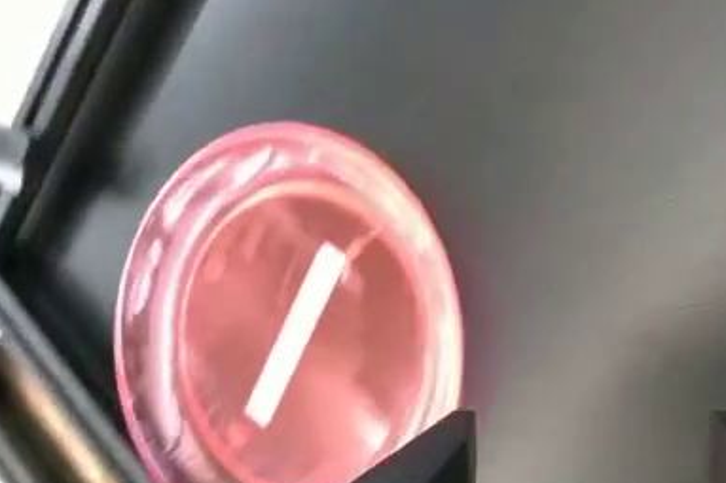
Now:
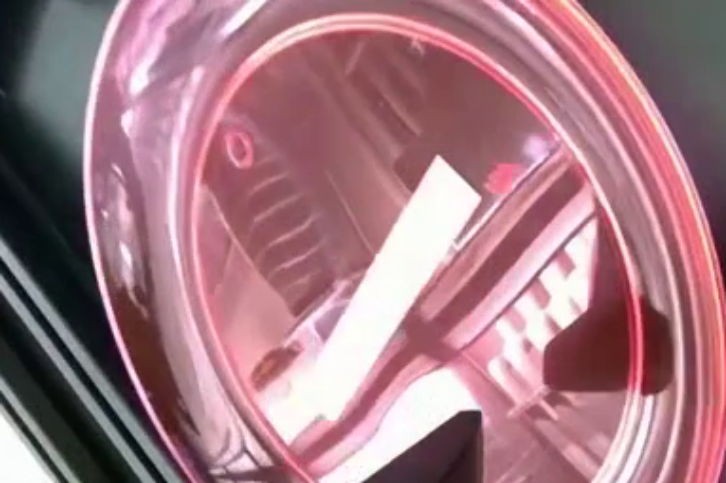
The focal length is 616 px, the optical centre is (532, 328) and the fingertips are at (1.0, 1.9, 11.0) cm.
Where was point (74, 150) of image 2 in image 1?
[98, 290]
